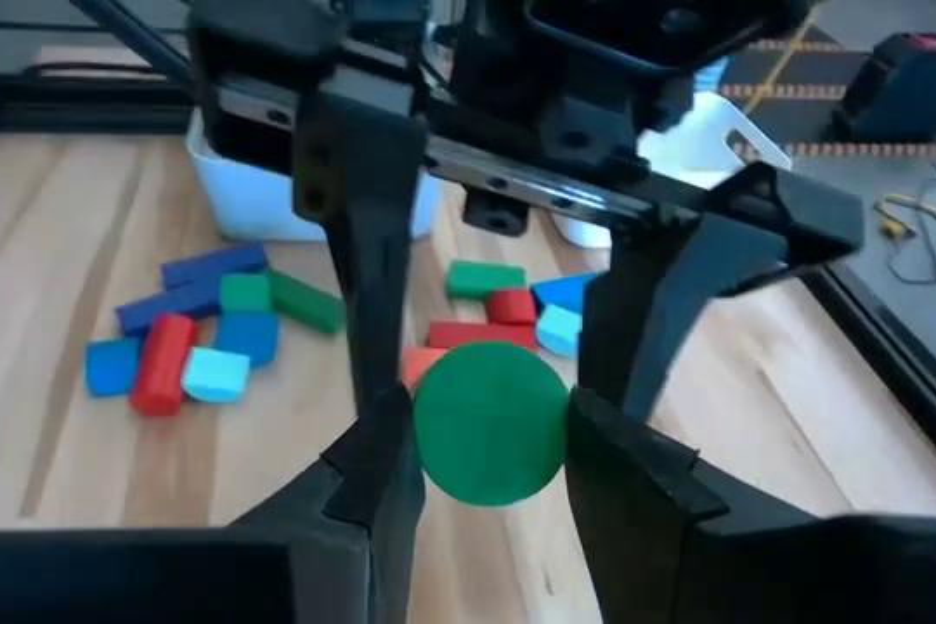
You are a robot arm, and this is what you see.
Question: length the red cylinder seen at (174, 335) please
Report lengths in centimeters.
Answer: Best guess, 6.6 cm.

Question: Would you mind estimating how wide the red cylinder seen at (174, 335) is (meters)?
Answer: I'd say 0.027 m.

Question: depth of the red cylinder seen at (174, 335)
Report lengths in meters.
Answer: It's 0.359 m away.

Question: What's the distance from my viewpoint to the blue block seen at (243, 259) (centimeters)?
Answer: It's roughly 42.9 cm from the lens.

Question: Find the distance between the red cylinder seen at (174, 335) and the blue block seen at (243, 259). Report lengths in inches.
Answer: 3.6 in

